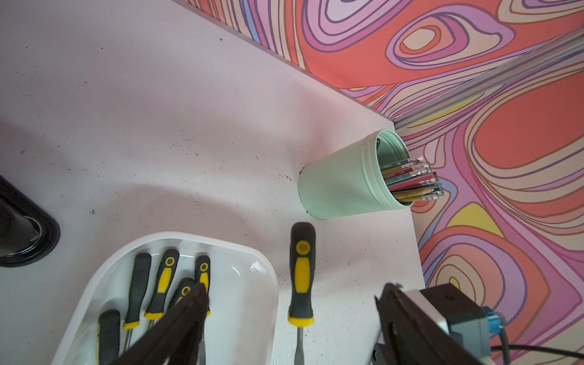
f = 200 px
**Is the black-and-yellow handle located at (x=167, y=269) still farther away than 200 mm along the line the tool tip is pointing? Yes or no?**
no

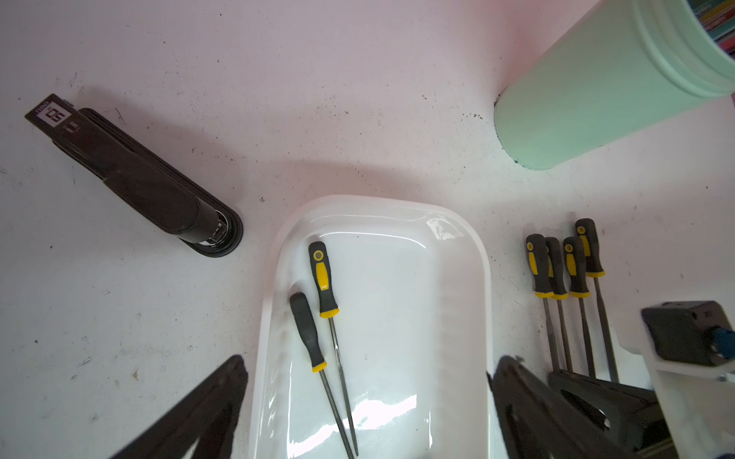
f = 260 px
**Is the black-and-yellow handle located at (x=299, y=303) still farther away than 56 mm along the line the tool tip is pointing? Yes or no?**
yes

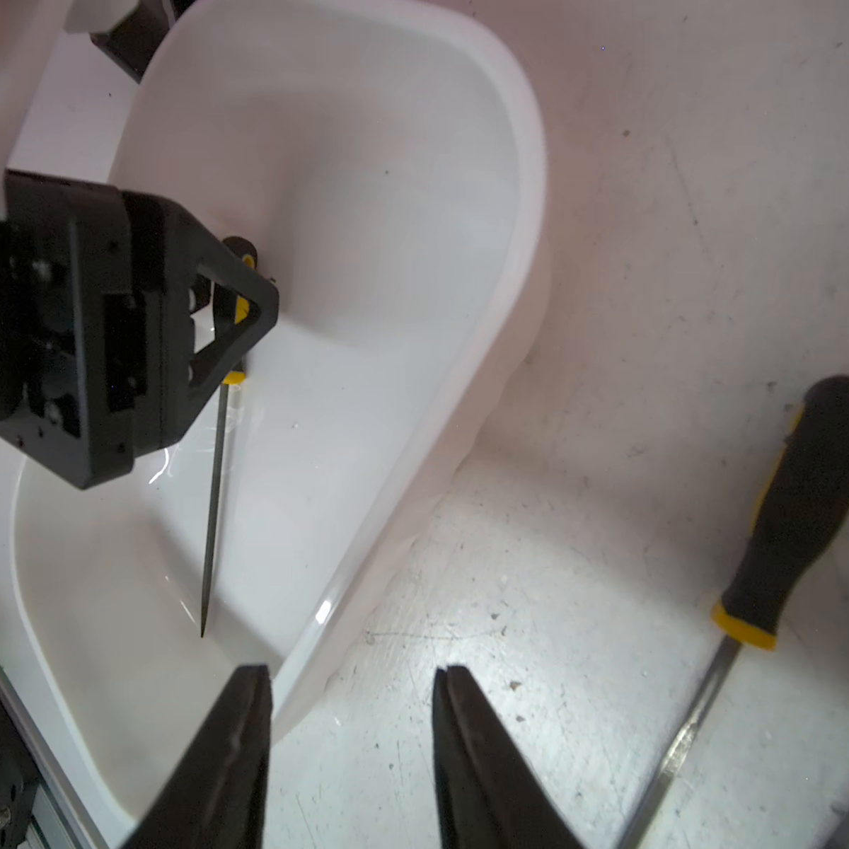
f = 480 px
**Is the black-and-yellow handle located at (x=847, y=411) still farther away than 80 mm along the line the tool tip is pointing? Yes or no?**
no

